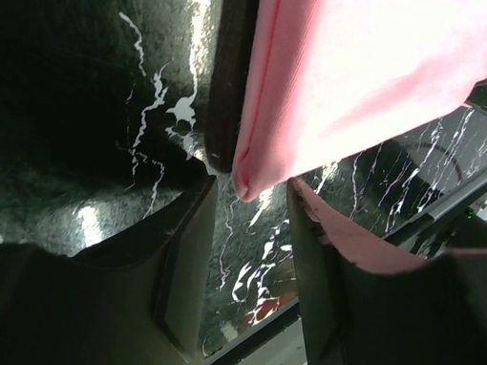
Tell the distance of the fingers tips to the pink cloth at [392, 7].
9.0 centimetres
